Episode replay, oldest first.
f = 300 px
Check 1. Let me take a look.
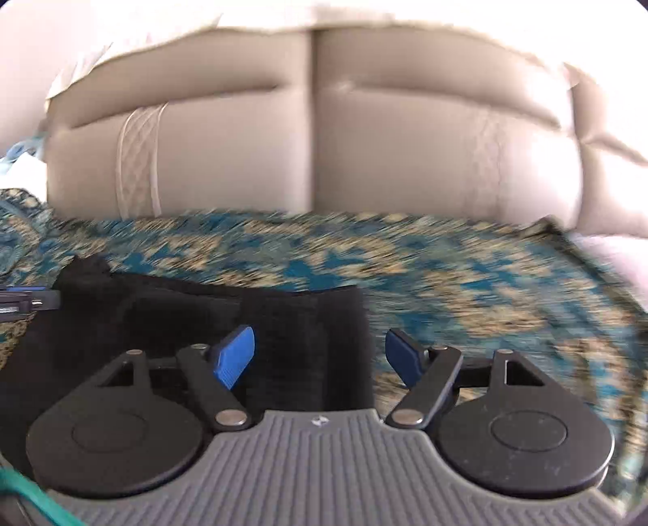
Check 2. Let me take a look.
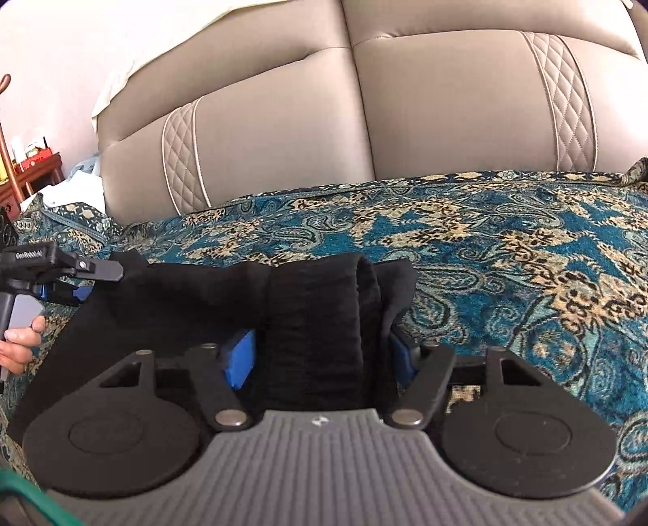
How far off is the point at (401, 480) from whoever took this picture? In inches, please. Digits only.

1.5

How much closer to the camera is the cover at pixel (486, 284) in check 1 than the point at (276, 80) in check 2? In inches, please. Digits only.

5.0

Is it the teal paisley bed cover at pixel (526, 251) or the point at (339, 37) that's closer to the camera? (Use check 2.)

teal paisley bed cover at pixel (526, 251)

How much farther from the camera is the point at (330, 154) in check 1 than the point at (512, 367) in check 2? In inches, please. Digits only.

17.4

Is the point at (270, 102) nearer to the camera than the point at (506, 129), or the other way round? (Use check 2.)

point at (506, 129)

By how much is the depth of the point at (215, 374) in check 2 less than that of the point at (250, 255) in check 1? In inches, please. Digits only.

11.6

